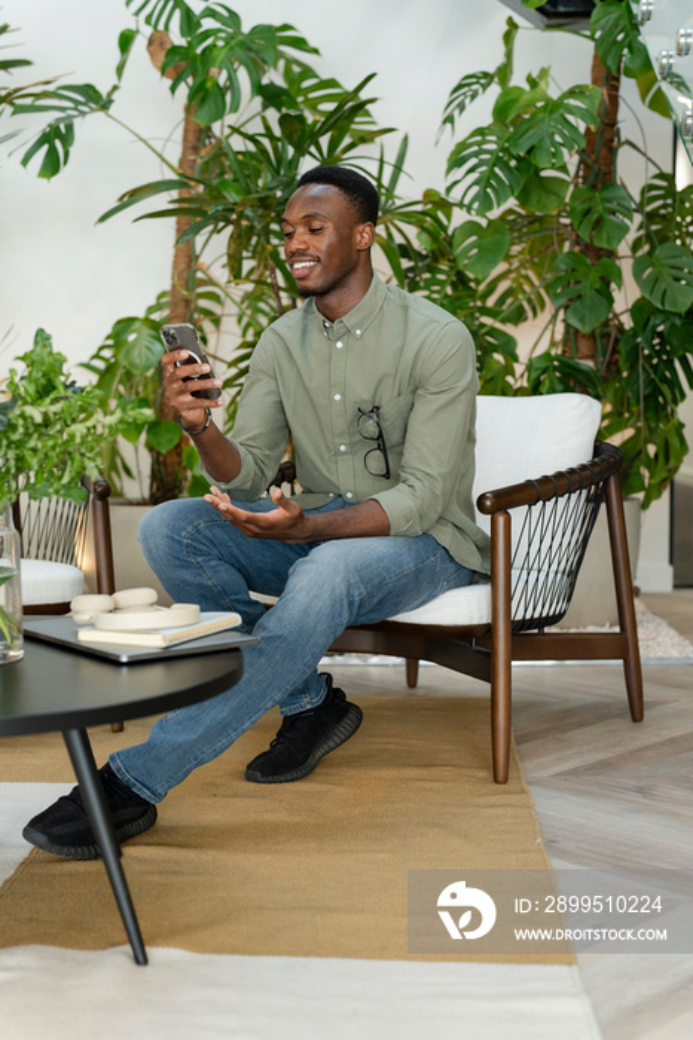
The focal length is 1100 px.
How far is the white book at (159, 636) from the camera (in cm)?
145.0
